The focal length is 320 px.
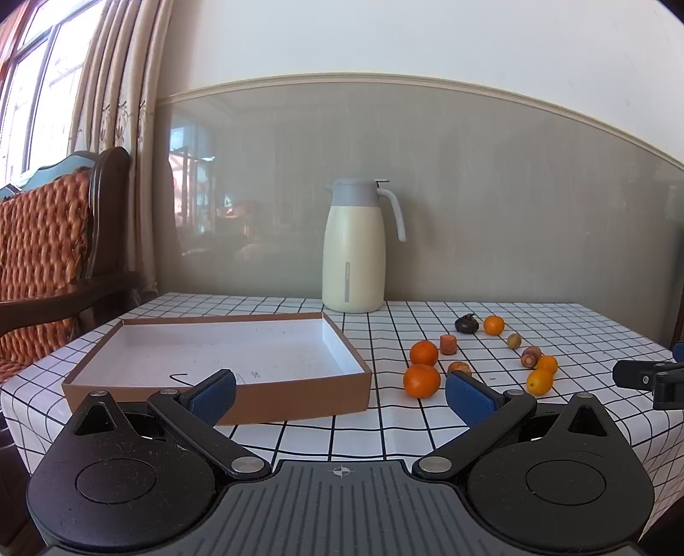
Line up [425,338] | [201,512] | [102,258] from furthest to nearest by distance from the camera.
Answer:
1. [102,258]
2. [425,338]
3. [201,512]

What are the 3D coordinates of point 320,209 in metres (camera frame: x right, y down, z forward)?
(-0.049, -0.208, 0.758)

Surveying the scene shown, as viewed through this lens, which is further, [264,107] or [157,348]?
[264,107]

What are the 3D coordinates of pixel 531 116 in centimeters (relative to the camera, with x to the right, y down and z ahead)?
(52.2, -48.8, 66.3)

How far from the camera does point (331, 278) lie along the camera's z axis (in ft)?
2.161

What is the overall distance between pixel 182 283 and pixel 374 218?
55.5 cm

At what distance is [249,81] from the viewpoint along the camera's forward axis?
683mm

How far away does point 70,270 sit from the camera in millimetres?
572

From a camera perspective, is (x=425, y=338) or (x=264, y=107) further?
(x=264, y=107)

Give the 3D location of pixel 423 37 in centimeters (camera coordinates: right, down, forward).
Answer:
(22.7, -70.5, 64.5)

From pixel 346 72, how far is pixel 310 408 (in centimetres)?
77.0

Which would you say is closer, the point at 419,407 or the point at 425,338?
the point at 419,407

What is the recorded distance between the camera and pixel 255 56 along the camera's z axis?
0.681m

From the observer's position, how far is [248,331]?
482mm

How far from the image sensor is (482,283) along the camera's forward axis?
775 millimetres

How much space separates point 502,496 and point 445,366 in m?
0.403

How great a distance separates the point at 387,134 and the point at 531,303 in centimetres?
57.0

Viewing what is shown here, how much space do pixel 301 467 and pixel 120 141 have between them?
981mm

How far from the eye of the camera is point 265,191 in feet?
2.476

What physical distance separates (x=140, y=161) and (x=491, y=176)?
36.54 inches

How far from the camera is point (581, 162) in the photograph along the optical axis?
0.678 m

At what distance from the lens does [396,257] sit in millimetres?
773

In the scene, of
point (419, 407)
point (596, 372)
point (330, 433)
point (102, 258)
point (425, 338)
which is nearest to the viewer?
point (330, 433)
